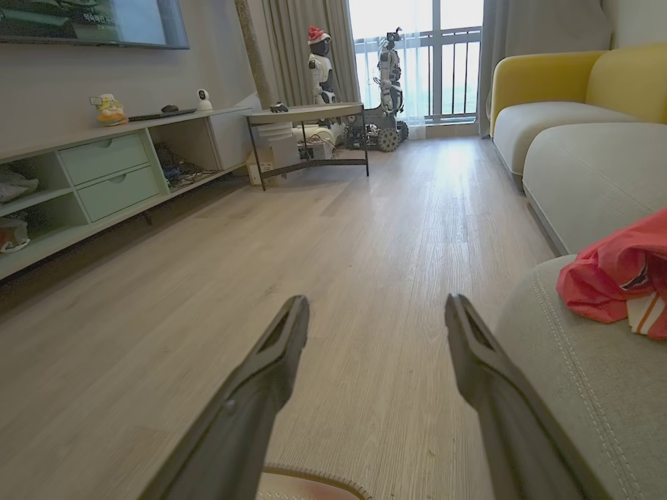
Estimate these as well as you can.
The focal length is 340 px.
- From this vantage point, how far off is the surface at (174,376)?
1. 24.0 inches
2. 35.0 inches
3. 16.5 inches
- 2
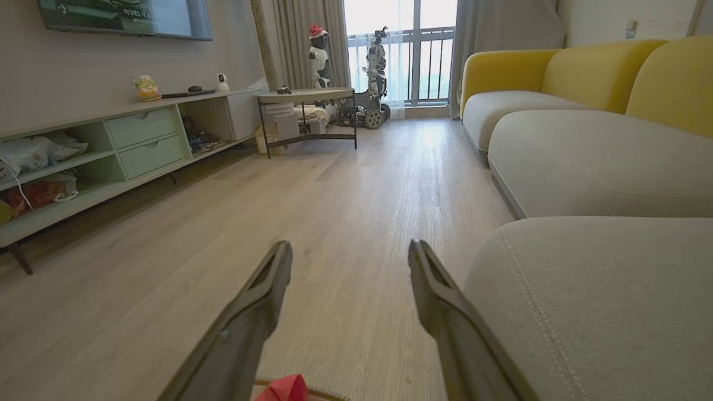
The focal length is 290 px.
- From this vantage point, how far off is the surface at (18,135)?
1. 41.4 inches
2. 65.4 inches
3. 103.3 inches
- 1
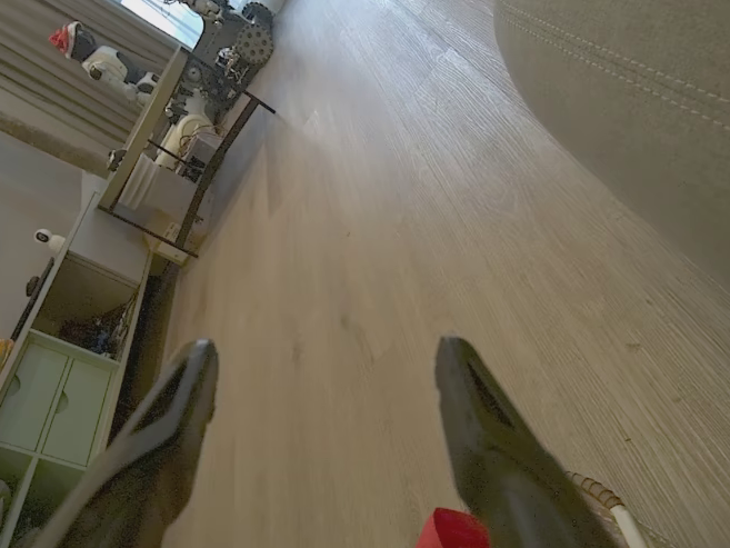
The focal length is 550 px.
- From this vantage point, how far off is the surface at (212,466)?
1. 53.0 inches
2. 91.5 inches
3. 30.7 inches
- 1
